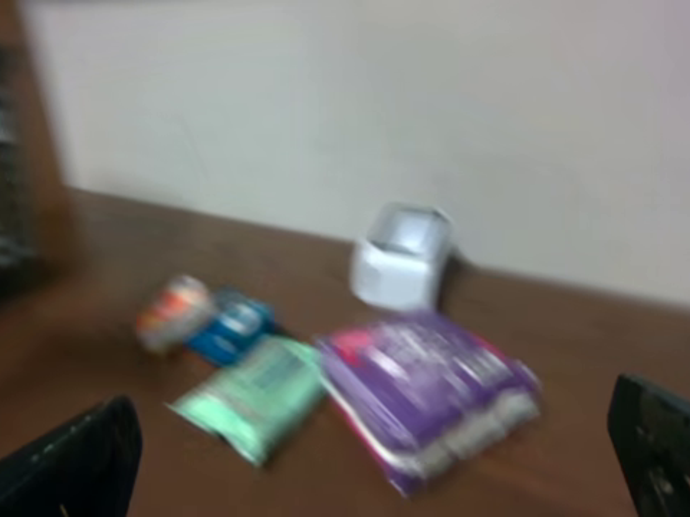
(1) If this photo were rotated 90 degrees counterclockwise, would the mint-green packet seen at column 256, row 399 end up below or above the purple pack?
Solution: below
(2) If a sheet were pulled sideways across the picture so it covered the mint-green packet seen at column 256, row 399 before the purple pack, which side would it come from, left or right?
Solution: left
